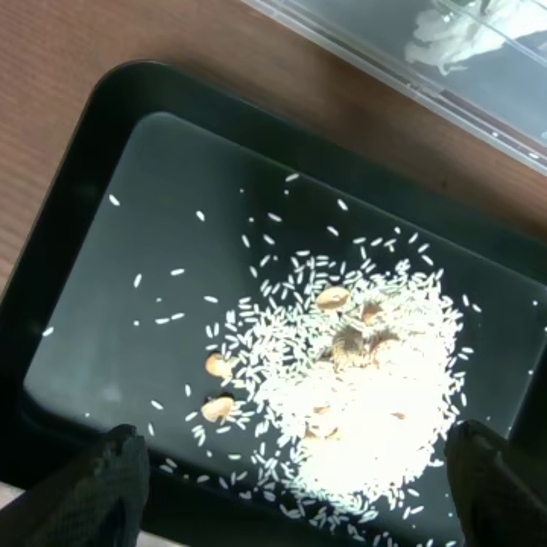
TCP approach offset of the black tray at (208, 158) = 17.4 centimeters
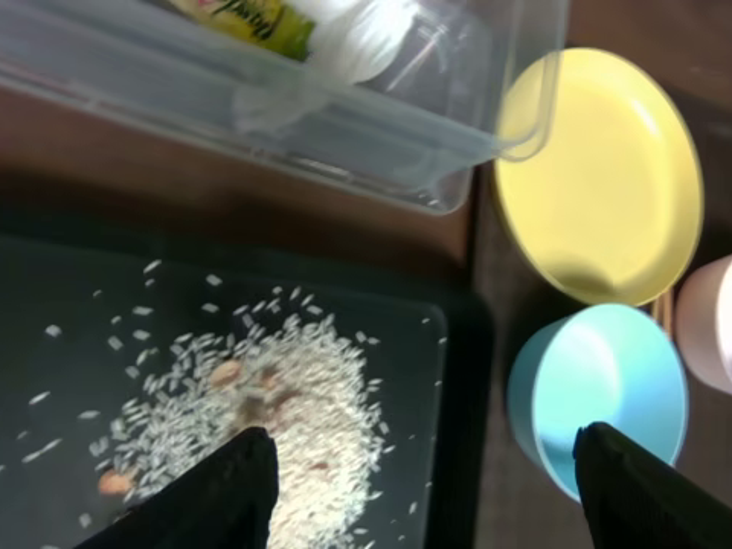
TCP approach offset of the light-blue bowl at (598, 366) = 20.1 centimeters
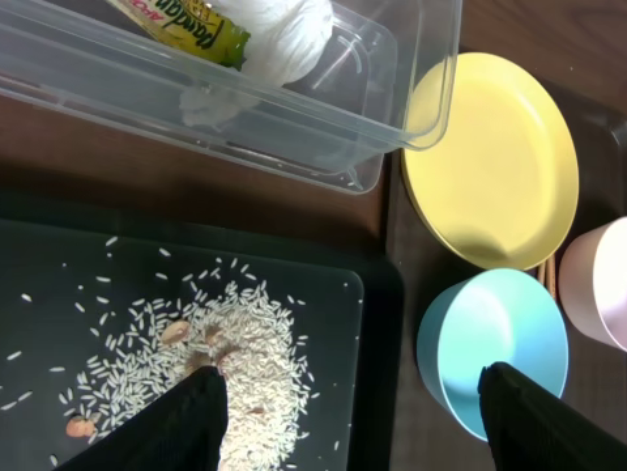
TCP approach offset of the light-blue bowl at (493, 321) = 20.1 centimeters
